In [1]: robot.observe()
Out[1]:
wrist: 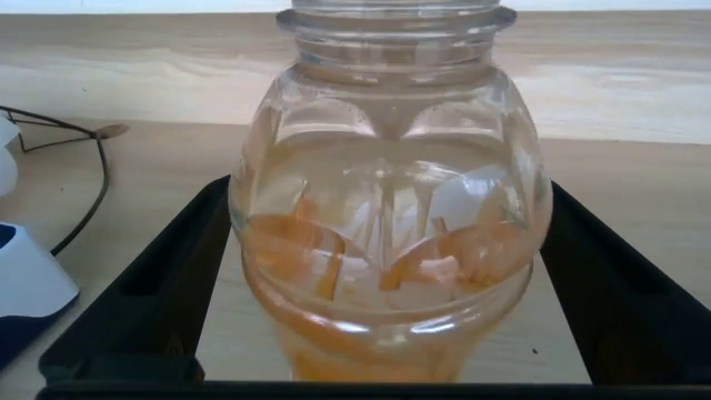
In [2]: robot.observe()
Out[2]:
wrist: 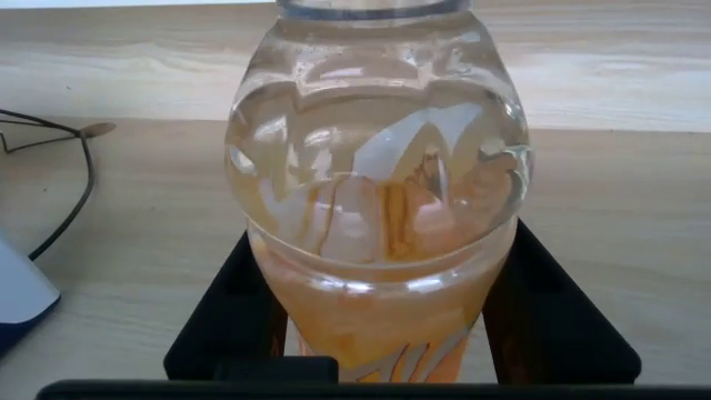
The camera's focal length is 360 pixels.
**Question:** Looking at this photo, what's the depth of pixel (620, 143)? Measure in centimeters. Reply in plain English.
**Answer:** Pixel (620, 143) sits 39.5 centimeters from the camera.

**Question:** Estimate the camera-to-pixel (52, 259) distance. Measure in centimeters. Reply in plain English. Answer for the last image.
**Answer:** Along the camera's viewing axis, pixel (52, 259) is 29.4 centimeters out.

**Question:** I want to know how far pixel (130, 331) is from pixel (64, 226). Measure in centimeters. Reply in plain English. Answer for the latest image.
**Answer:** In the real scene, pixel (130, 331) and pixel (64, 226) are separated by 14.9 centimeters, point to point.

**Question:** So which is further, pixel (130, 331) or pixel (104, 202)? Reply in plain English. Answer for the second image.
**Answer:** Of pixel (130, 331) and pixel (104, 202), the one sitting further away is pixel (104, 202).

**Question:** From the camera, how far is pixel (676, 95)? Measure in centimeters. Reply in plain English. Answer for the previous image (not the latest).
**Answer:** The range from the camera to pixel (676, 95) is 38.4 centimeters.

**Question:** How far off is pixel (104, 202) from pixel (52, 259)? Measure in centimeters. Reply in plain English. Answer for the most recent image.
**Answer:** The direct distance between pixel (52, 259) and pixel (104, 202) works out to 7.5 centimeters.

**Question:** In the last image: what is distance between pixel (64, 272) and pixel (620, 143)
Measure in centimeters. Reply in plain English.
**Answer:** The distance separating pixel (64, 272) and pixel (620, 143) is roughly 54.3 centimeters.

